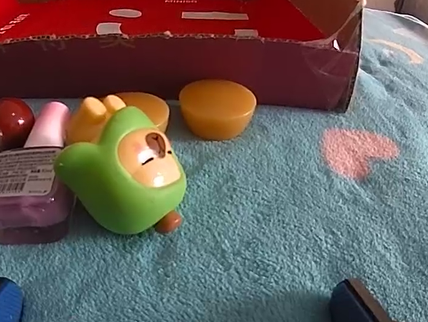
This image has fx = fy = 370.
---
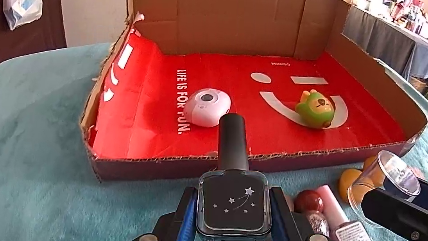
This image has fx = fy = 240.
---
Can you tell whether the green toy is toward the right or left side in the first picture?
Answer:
left
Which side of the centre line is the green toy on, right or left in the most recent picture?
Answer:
right
